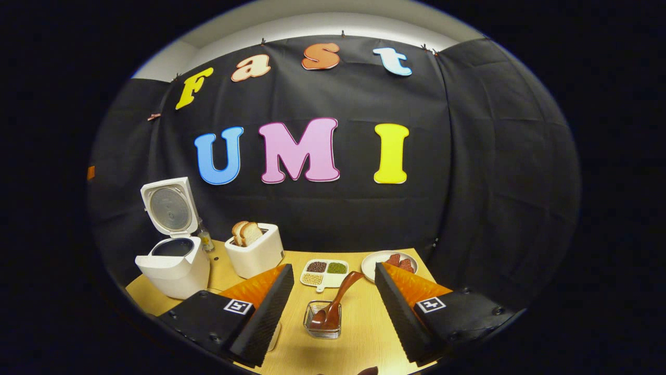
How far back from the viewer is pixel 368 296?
0.39 metres

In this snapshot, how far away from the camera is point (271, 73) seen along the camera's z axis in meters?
0.62

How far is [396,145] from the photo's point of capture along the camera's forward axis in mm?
692

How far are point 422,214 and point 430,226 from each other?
0.352 ft

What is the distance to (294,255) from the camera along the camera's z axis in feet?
2.12

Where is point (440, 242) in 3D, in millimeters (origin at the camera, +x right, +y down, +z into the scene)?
(589, 321, 743)

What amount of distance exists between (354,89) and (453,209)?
815 millimetres

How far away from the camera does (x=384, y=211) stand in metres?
0.75

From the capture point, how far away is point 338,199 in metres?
0.74

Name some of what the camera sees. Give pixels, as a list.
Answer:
- bench (364, 333)

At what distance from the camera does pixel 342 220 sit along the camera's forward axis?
0.76m

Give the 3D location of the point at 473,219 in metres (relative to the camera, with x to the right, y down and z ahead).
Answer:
(0.628, 0.143, 0.544)

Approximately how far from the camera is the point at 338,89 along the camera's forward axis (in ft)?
2.12

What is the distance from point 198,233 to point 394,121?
42.40 inches

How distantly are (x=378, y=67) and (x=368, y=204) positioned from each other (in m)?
0.81
